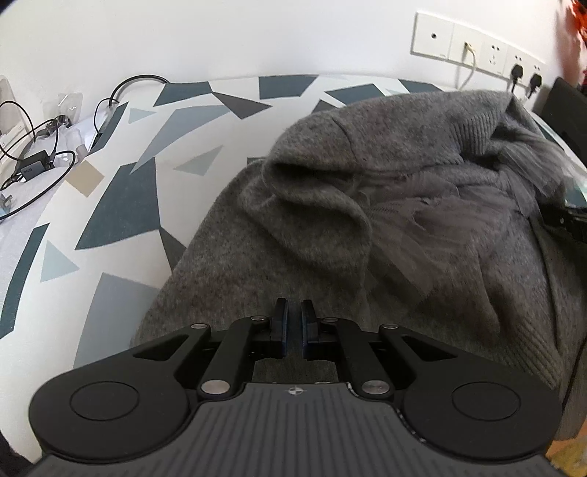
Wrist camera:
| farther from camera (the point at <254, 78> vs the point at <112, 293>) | The point at <254, 78> |
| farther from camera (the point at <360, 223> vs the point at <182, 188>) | The point at <182, 188> |
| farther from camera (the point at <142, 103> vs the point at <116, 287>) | The point at <142, 103> |
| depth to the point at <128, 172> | 27.7 cm |
